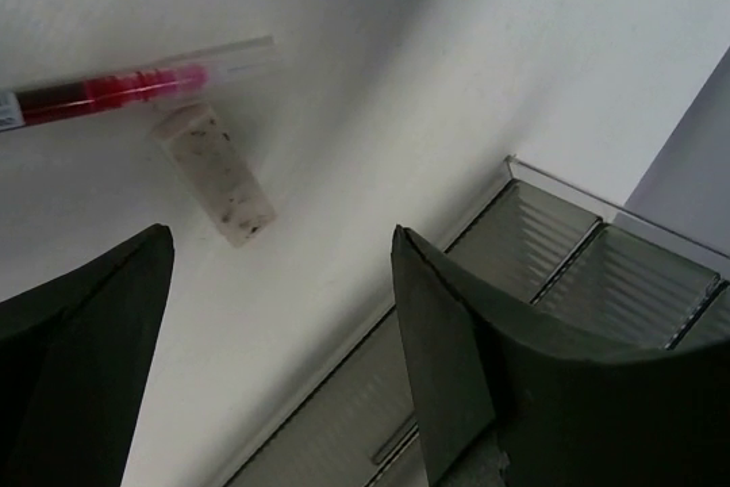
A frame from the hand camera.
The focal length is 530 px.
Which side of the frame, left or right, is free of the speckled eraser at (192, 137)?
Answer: right
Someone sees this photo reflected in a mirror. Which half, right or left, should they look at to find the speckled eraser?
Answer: right
